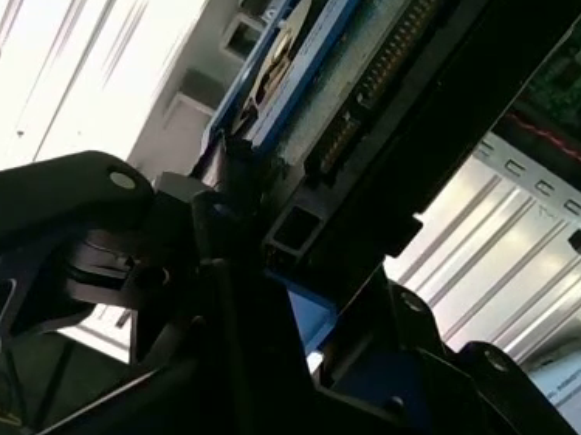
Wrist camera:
What's the depth of the spot at column 287, row 50 in this frame? Use a full sentence.
Answer:
The photo places the spot at column 287, row 50 at a depth of 16.8 cm.
Is the distance from the camera to the spot at column 549, row 6 smaller than the distance from the camera to the spot at column 42, row 390? True or false?
Answer:
True
how about the spot at column 552, row 101, is it farther than 60 cm from the camera
True or false?
Answer:
False
